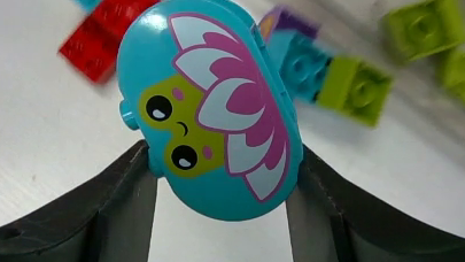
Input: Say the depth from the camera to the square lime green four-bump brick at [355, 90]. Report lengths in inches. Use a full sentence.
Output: The square lime green four-bump brick at [355, 90] lies at roughly 9.3 in from the camera.
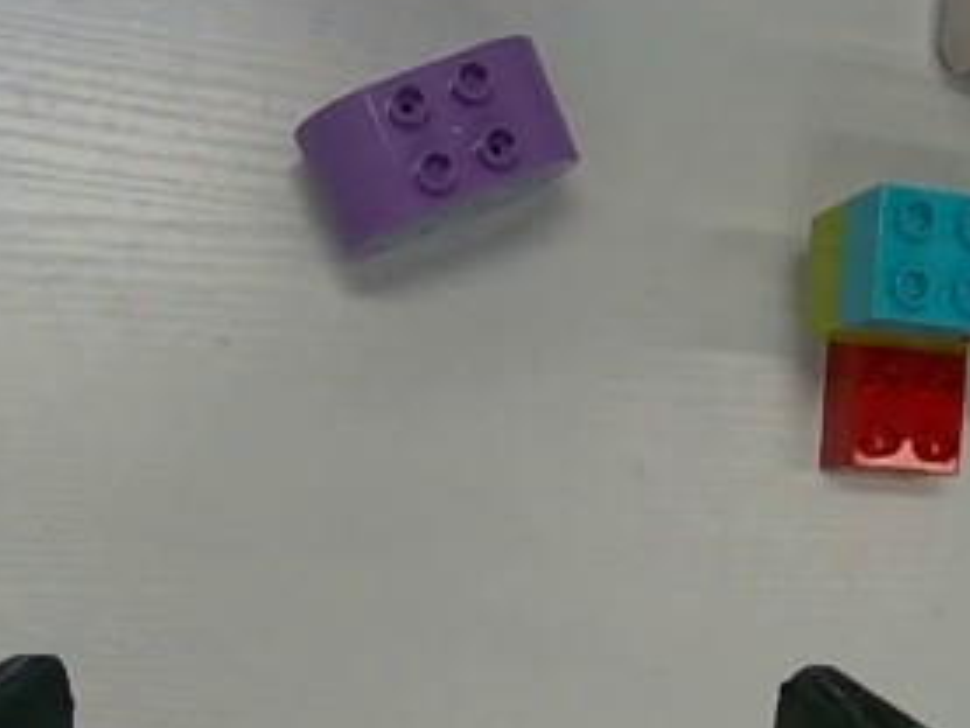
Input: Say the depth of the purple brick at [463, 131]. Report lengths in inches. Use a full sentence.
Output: The purple brick at [463, 131] lies at roughly 12.3 in from the camera.
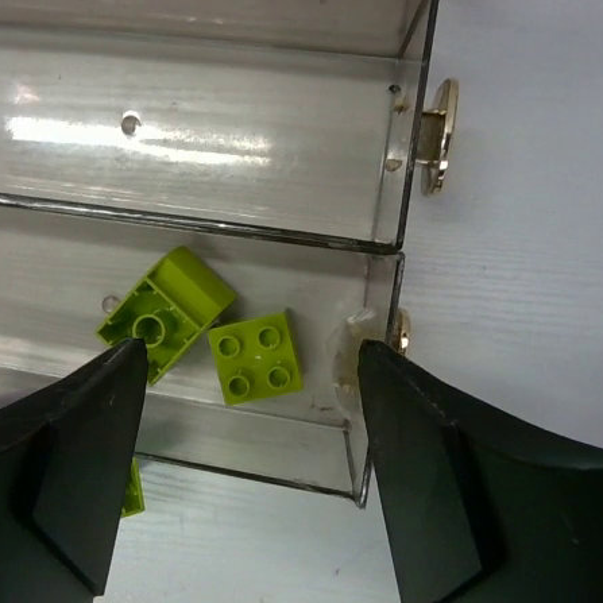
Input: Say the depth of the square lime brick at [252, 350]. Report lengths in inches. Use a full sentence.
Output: The square lime brick at [252, 350] lies at roughly 8.2 in from the camera.
